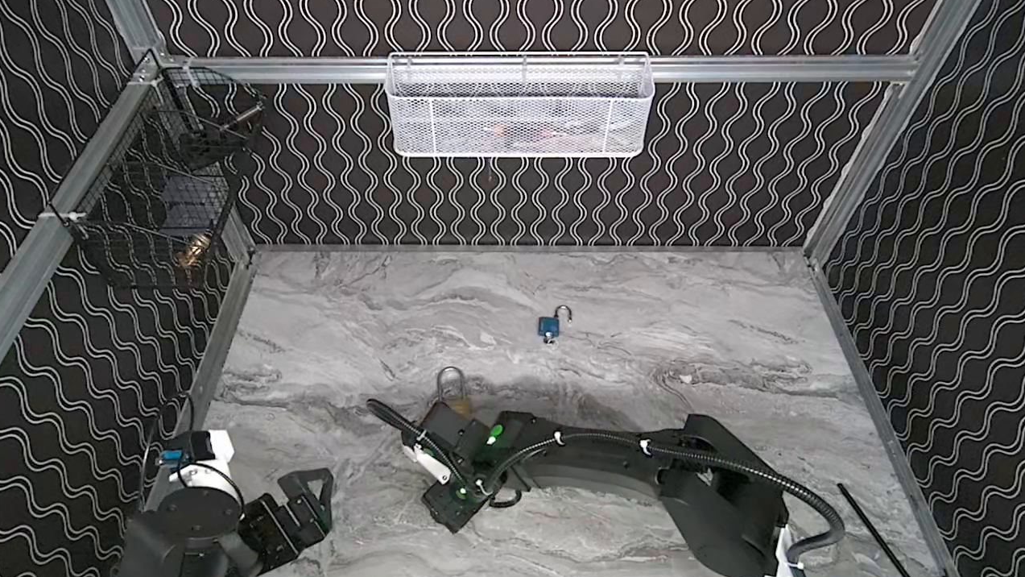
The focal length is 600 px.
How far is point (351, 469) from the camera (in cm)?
93.3
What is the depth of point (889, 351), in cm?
103.1
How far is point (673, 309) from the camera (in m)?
1.134
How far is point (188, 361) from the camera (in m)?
1.076
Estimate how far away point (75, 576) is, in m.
0.782
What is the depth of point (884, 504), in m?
0.900
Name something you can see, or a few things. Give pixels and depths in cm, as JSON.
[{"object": "small blue padlock", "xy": [547, 325], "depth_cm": 109.0}, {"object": "white wire mesh basket", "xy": [476, 109], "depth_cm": 61.6}, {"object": "black wire mesh basket", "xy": [154, 210], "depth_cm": 95.6}]
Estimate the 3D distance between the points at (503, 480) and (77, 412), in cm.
57.6
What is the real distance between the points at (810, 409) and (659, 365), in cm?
25.3
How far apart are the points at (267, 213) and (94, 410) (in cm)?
52.4
